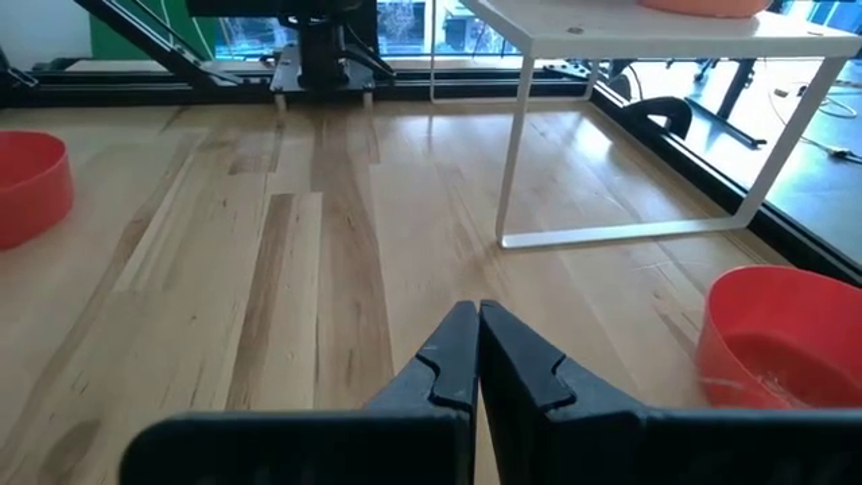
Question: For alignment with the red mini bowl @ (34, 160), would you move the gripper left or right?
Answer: left

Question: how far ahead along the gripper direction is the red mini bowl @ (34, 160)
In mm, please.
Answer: roughly 272 mm

